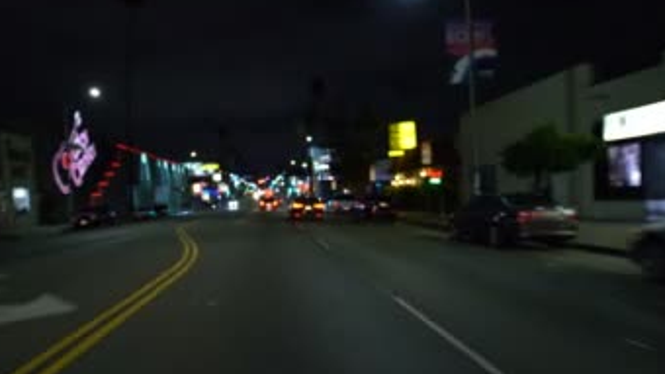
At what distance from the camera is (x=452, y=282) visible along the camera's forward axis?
1235cm

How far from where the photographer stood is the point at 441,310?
950 cm

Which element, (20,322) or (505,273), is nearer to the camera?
(20,322)

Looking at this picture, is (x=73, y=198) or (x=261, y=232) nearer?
(x=261, y=232)

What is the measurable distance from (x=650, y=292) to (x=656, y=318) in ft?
7.68

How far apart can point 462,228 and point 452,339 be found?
48.7 ft

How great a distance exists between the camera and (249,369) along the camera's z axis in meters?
6.27

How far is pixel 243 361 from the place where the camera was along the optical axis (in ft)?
21.5

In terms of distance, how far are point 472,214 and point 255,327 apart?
1438 centimetres

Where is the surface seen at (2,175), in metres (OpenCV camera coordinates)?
(-21.12, -0.75, 40.54)

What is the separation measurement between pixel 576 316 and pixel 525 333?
1.47m

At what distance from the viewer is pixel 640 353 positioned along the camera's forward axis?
6.95 metres

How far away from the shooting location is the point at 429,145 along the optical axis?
2018 inches

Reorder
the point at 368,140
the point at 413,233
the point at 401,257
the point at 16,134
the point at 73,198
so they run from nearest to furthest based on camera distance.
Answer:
the point at 401,257
the point at 413,233
the point at 16,134
the point at 73,198
the point at 368,140

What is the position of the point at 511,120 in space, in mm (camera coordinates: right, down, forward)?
(10625, -3923, 40506)

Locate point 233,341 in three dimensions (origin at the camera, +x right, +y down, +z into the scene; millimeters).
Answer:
(-1150, 1794, 7454)

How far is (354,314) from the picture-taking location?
920 centimetres

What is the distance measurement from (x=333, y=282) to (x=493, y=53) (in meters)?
16.5

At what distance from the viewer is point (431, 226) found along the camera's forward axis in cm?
3359

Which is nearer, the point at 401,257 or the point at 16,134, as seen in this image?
the point at 401,257

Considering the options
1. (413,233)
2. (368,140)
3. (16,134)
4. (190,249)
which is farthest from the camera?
(368,140)

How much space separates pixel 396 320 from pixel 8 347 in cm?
482

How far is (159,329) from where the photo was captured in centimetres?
809
